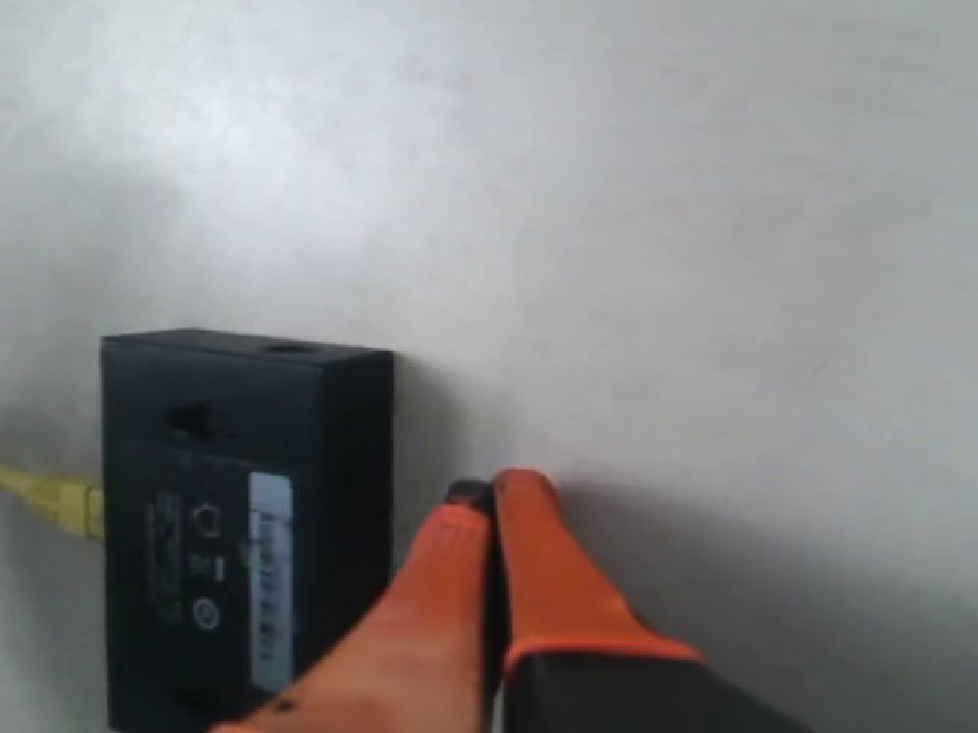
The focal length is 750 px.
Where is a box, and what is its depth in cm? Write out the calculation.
Position in the image: (246, 506)
Opposite edges: (104, 531), (391, 531)
Size in the image = 391 - 104 = 287 px
True size: about 5.1 cm
Depth = focal length * true size / size in the image = 750 * 5.1 / 287 = 13.3 cm
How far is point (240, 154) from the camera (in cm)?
15.2
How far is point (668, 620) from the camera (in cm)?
12.3
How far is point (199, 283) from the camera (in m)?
0.159
